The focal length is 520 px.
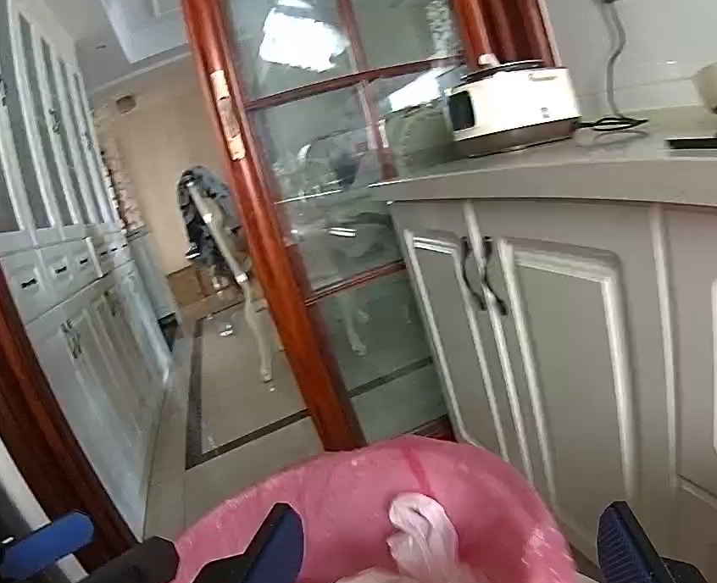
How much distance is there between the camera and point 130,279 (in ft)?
10.225

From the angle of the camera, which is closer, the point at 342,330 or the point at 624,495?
the point at 624,495

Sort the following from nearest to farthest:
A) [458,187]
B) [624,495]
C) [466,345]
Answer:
[624,495] → [458,187] → [466,345]

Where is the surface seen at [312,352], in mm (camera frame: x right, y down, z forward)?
(-115, 150, 1294)

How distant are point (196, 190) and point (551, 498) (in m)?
2.150

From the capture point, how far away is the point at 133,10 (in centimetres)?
347.6

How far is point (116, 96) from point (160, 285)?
207.4cm

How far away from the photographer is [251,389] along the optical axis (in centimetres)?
258.4

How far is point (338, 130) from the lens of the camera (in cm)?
129.4

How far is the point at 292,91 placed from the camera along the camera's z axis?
1234mm

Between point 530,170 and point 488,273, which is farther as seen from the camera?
point 488,273

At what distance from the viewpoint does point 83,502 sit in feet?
3.847

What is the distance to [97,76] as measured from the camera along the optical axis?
397.8 cm

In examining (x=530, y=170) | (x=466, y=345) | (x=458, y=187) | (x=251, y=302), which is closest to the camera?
(x=530, y=170)

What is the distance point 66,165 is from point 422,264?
2134 millimetres

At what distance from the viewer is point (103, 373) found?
1922 mm

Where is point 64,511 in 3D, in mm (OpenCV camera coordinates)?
(-783, 510, 1108)

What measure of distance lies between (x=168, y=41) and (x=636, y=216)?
4841 millimetres

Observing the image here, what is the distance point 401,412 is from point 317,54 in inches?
39.43

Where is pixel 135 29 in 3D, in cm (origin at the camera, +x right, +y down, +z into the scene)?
(-197.0, -228.6, 379.3)

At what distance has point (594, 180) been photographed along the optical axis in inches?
18.50

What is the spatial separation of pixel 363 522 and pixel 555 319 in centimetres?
44.2
